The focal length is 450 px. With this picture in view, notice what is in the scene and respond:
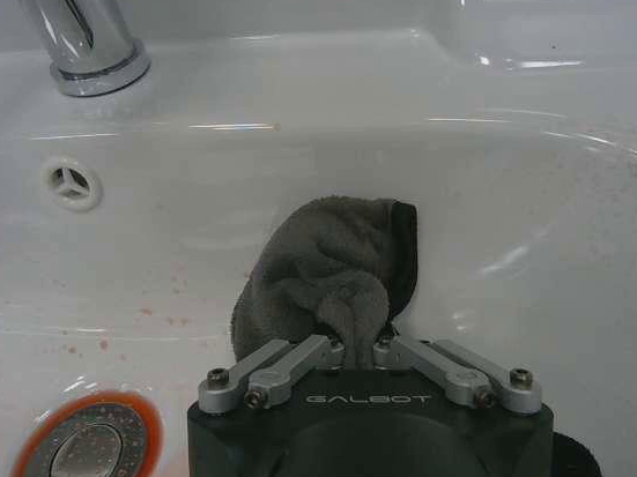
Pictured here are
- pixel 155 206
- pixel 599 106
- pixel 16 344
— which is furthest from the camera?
pixel 16 344

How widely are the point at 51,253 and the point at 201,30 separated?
143 millimetres

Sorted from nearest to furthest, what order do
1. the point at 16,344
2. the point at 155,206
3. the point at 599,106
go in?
the point at 599,106
the point at 155,206
the point at 16,344

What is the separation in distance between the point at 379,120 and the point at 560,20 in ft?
0.318

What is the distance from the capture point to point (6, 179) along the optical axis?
0.216 meters

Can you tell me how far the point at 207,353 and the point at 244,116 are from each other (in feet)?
0.404

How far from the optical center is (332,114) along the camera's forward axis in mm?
195

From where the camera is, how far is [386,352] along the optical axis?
0.166 m

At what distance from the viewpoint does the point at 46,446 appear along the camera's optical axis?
0.229 m

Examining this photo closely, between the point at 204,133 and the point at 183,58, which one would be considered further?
the point at 183,58

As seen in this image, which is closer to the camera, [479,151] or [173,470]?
[479,151]

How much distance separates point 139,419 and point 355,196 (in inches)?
6.17

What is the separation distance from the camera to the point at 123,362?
0.244 m

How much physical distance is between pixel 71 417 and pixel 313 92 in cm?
20.5

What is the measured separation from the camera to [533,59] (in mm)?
197

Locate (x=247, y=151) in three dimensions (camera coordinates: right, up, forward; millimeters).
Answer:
(-30, 38, 194)

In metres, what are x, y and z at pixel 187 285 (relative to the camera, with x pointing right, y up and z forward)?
(-0.067, -0.024, 0.234)

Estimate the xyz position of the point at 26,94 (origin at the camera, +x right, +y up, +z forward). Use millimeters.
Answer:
(-150, 75, 232)

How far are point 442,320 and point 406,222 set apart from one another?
2.28 inches

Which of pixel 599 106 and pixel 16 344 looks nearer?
pixel 599 106

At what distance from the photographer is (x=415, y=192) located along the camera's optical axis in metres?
0.193

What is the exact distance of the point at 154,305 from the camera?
24.2cm

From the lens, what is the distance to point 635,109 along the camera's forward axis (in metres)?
0.174
